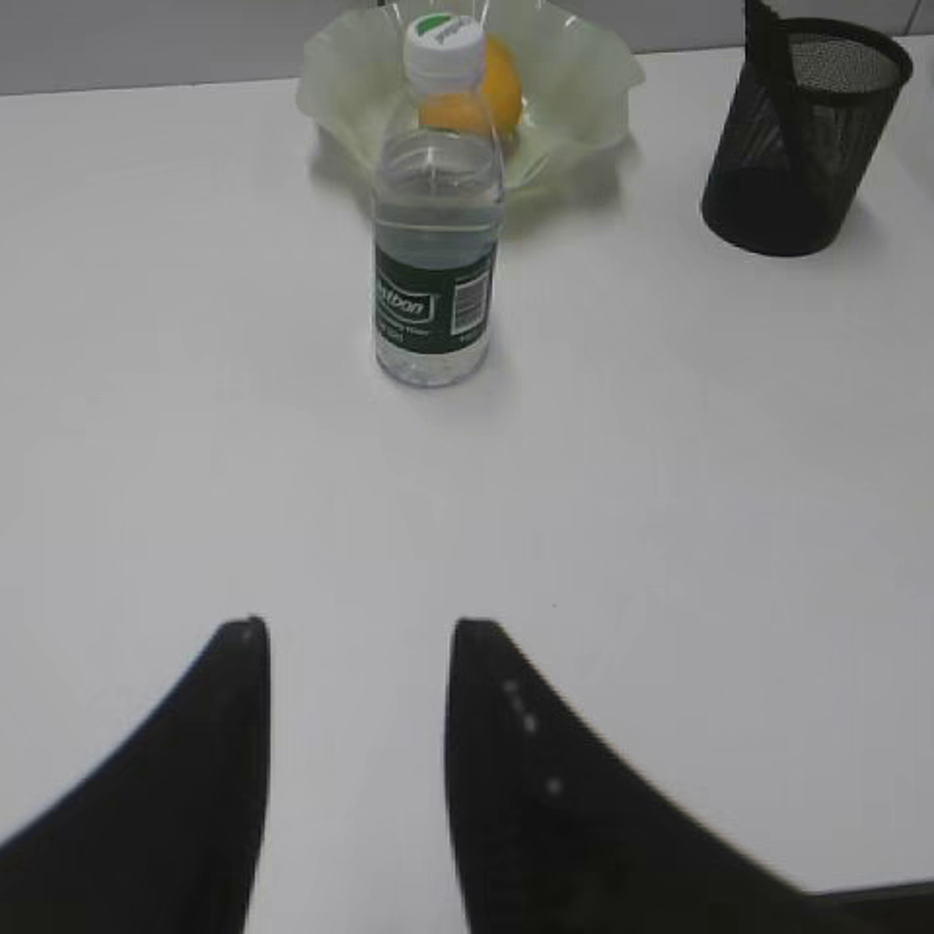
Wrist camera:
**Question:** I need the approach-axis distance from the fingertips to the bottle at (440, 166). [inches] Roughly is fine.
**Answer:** 12in

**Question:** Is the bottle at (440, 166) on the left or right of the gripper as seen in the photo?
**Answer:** right

